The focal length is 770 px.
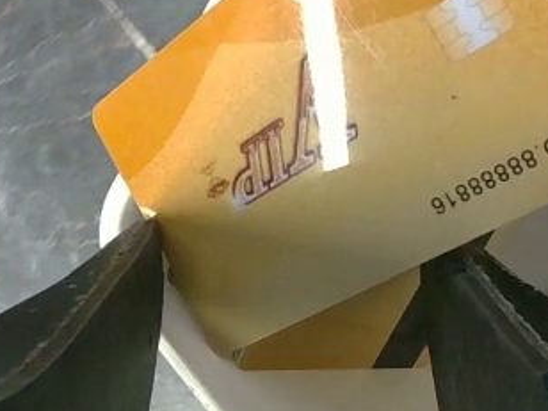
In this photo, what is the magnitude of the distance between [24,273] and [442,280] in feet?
0.63

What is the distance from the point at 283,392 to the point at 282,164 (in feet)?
0.15

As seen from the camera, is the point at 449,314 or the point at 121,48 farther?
the point at 121,48

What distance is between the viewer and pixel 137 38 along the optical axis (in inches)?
9.21

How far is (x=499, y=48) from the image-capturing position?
9.8 centimetres

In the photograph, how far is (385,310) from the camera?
0.13 meters

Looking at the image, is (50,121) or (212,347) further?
(50,121)

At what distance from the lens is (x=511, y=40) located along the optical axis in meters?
0.10

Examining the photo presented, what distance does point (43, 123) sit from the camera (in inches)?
10.43

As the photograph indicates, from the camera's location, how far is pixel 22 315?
99mm

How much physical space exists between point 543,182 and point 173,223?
0.222 ft

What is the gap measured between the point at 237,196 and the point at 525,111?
52 mm

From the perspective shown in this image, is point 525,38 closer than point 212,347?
Yes

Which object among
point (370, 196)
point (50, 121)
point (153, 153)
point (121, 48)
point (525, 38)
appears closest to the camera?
point (525, 38)

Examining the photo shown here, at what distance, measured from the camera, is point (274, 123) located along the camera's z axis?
122 millimetres

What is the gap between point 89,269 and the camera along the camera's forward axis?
0.385 ft

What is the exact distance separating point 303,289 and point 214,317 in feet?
0.07

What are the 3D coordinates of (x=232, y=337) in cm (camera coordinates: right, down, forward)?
(-0.7, 2.4, 14.1)

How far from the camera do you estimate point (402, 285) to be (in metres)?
0.13

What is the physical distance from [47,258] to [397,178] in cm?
18.4

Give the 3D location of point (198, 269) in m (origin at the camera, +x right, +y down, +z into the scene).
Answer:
(-0.013, 0.011, 0.141)

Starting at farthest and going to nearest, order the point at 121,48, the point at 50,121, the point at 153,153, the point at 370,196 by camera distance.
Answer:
the point at 50,121 > the point at 121,48 > the point at 153,153 > the point at 370,196

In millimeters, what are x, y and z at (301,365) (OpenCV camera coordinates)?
(5, 29, 145)
